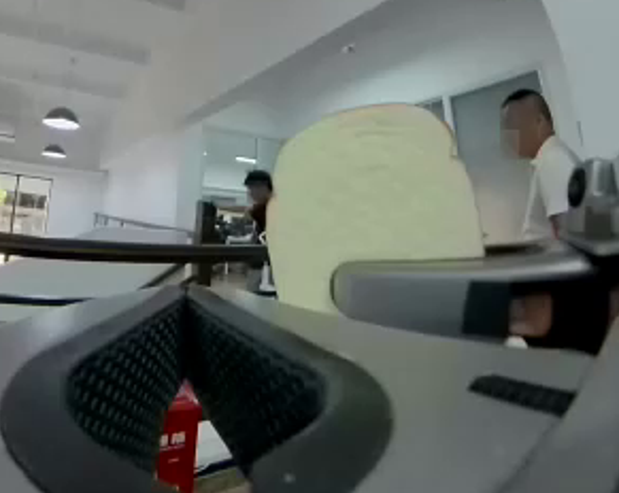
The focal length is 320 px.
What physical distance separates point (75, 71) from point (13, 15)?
4.007ft

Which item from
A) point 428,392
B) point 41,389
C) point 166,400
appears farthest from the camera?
point 166,400

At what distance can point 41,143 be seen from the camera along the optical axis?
408.3cm

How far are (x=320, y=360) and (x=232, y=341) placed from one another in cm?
2.6

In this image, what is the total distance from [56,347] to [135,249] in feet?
3.621

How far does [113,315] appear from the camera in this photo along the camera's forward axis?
0.080m

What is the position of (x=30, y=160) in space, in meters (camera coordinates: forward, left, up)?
(4.043, 4.750, 1.218)

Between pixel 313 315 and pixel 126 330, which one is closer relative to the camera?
pixel 126 330

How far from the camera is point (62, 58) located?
9.053ft

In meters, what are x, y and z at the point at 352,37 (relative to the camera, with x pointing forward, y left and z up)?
(1.518, -0.297, 1.057)

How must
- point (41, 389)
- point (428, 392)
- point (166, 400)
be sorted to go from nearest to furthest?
point (41, 389), point (428, 392), point (166, 400)

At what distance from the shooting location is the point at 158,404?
9.4 centimetres

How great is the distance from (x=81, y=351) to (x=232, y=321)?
1.59 inches

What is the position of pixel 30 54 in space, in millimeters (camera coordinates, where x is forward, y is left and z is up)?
(2494, 3439, 2304)

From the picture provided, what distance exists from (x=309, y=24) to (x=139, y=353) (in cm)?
190.0

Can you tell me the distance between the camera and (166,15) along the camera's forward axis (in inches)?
101.11

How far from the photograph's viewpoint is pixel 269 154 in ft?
13.207

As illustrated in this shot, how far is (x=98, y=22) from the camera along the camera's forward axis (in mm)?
2410

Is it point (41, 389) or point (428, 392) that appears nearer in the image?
point (41, 389)

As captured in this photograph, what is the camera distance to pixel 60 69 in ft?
9.705

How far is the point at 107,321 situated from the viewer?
7.6 centimetres

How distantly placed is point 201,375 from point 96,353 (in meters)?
0.046
